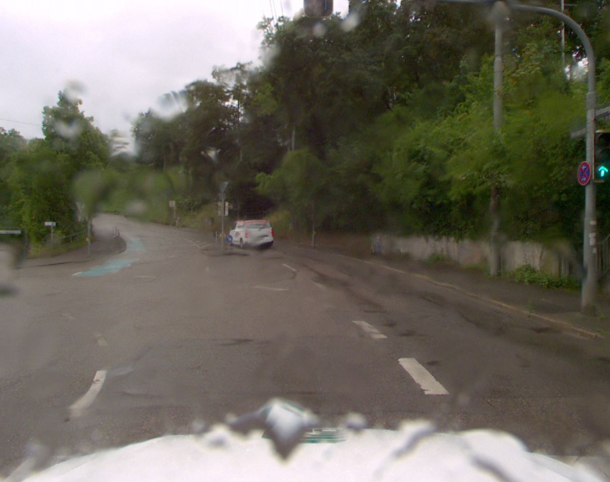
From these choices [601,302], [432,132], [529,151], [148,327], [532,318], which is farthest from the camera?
[432,132]

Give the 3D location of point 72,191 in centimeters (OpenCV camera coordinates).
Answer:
(-1605, -335, 3432)

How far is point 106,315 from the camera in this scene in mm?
10316

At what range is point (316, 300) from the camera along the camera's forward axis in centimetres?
1162

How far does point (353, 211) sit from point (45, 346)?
25.4 metres

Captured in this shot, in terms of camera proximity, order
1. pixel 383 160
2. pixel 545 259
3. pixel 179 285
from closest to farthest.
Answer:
pixel 545 259 < pixel 179 285 < pixel 383 160

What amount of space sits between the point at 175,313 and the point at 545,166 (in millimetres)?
9757

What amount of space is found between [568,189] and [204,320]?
10.5 metres

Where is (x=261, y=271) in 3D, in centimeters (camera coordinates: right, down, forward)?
(-171, 117, 1934)

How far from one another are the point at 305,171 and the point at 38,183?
1830 centimetres

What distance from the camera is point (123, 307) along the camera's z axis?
11213mm

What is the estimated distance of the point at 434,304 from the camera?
37.1ft

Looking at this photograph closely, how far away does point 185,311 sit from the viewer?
33.8ft

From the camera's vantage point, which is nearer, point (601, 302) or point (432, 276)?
point (601, 302)

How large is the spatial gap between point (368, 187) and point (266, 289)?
13652mm

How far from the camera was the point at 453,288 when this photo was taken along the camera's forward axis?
13.6 meters

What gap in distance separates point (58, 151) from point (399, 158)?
26.1 meters

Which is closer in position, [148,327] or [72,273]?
[148,327]

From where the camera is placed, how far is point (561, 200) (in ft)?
42.8

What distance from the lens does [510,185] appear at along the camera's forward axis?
13750mm

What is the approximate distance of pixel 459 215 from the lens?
19.1 meters

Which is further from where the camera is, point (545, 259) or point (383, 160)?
point (383, 160)

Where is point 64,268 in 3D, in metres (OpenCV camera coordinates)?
(-11.46, 1.30, 23.64)
